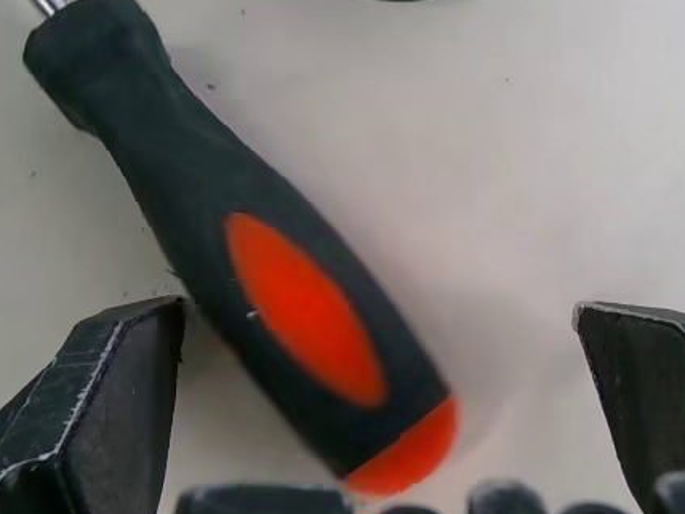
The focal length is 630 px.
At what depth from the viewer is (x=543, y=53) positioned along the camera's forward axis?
124 millimetres

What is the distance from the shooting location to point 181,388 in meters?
0.10

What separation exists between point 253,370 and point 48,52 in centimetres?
5.9

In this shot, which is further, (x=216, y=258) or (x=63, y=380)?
(x=216, y=258)

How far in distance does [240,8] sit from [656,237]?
0.286ft

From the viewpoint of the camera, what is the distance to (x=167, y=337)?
0.10 meters

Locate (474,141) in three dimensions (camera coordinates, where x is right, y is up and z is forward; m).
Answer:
(0.024, 0.021, 0.118)

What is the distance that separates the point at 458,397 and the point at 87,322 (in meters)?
0.06

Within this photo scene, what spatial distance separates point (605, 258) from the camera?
113mm

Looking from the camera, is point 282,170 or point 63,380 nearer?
point 63,380

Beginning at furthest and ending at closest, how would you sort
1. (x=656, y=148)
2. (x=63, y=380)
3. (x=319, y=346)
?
(x=656, y=148) → (x=319, y=346) → (x=63, y=380)

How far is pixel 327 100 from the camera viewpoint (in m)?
0.12

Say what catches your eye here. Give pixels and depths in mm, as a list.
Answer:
- orange-and-black-handled screwdriver (239, 237): 98 mm

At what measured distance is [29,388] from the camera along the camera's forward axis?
6.7 centimetres

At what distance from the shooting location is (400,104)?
0.387 ft

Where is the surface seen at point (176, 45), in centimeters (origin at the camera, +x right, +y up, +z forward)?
(-2.9, 3.8, 11.5)

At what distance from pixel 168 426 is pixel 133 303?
2.0cm

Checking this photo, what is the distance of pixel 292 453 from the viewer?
0.324ft
